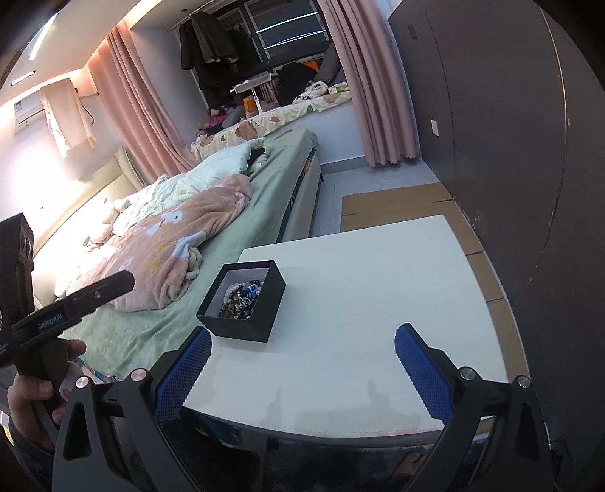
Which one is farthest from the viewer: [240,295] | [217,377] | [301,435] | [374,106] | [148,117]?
[148,117]

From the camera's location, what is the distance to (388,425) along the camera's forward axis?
0.614ft

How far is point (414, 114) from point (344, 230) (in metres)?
1.138

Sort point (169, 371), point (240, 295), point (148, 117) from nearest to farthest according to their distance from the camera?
1. point (169, 371)
2. point (240, 295)
3. point (148, 117)

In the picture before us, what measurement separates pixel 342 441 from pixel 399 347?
18.2 cm

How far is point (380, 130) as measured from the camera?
1416 mm

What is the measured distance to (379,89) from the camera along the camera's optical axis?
1189 mm

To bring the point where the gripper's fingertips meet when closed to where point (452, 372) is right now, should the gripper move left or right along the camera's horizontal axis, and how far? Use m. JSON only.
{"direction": "right", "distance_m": 0.054}

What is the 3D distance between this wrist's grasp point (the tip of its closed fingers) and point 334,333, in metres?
0.191

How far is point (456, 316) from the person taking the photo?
248mm

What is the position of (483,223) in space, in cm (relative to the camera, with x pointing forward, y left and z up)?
(77.5, -78.6, 15.4)

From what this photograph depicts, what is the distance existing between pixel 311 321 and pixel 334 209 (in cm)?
117.8

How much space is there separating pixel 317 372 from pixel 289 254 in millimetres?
256

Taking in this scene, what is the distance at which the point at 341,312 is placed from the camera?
1.071 ft

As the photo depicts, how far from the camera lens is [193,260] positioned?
53.7 centimetres

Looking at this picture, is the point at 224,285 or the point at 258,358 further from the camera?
the point at 224,285

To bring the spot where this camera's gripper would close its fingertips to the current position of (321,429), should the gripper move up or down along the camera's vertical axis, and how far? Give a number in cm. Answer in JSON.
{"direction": "down", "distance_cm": 15.2}

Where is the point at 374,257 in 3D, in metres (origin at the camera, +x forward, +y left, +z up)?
(0.382, -0.124, 0.003)

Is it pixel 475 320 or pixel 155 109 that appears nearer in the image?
pixel 475 320

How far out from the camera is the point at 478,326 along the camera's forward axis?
0.222 metres

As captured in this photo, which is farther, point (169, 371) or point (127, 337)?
point (127, 337)

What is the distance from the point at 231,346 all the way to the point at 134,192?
2.547 metres

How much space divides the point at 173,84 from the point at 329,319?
2.734 m

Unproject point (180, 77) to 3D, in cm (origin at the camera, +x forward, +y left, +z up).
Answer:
(171.9, 135.4, 203.1)

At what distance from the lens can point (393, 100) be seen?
1263 millimetres

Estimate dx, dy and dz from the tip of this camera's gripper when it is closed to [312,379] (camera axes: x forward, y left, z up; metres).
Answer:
(0.133, -0.012, -0.113)

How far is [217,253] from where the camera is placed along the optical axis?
22.50 inches
